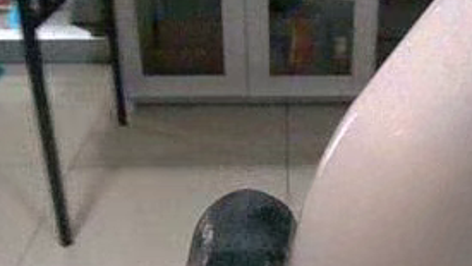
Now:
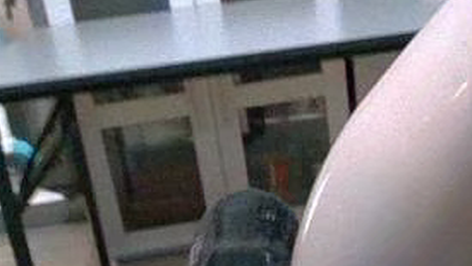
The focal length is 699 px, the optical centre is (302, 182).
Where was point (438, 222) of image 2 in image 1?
moved
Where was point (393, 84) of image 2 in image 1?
on the gripper
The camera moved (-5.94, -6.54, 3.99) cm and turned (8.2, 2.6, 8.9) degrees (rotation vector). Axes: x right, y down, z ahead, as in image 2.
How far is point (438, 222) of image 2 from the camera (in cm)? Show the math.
Same point in image 1: it moved, so can't triangulate
Depth: about 5.9 cm
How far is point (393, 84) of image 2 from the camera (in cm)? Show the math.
Same point in image 1: it moves with the camera, so can't triangulate
Depth: about 6.4 cm
